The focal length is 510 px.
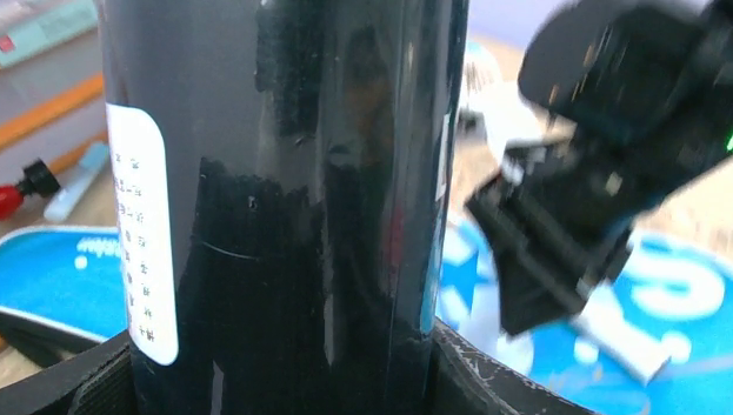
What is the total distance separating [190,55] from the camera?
67 millimetres

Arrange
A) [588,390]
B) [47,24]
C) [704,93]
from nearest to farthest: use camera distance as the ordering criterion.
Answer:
[704,93] → [588,390] → [47,24]

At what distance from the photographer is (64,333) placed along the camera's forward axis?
0.40 meters

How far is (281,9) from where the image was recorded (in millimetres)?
64

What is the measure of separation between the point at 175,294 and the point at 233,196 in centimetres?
2.0

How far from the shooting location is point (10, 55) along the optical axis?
0.47 meters

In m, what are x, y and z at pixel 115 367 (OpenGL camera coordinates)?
(-0.051, -0.033, -0.098)

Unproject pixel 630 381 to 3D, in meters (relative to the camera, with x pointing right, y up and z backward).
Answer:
(0.205, -0.136, -0.403)

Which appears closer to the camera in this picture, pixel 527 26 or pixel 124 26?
pixel 124 26

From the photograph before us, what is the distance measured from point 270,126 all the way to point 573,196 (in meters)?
0.28

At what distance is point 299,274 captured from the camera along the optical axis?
7.4 centimetres

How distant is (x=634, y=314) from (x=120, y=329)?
440 mm

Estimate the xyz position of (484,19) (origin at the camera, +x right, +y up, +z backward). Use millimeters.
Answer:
(188, 304, -852)

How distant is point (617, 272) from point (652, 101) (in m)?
0.12

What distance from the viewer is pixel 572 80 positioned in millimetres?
244

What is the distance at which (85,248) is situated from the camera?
0.45m

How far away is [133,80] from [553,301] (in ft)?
1.06

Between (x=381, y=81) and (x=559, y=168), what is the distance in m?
0.27

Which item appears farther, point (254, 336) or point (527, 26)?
point (527, 26)

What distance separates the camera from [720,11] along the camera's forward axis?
0.27 m

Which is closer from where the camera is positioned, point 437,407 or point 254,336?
point 254,336

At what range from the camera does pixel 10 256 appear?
17.19 inches

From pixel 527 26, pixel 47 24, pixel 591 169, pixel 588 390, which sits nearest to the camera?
pixel 591 169
